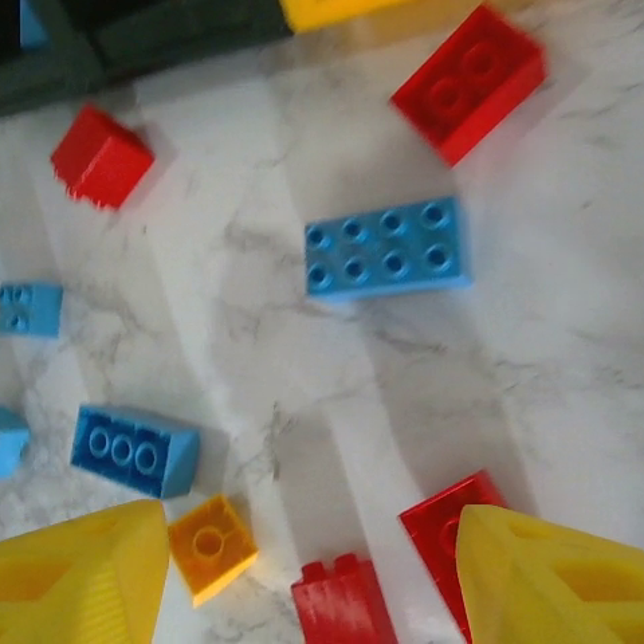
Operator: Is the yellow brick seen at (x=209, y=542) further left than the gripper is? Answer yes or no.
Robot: yes
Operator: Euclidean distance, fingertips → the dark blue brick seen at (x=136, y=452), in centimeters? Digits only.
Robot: 17.6
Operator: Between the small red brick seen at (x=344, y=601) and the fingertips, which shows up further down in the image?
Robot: the small red brick seen at (x=344, y=601)
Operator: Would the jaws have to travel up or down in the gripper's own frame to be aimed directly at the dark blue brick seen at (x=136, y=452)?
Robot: down
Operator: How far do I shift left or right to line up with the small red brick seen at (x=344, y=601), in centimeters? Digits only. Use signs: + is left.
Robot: -1.2
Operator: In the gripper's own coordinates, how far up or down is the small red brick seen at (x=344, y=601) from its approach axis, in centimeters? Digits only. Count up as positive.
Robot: -10.5
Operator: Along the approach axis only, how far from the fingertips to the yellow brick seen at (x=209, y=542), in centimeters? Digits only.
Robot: 9.7
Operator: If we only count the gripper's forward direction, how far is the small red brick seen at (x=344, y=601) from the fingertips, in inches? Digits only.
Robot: 2.7
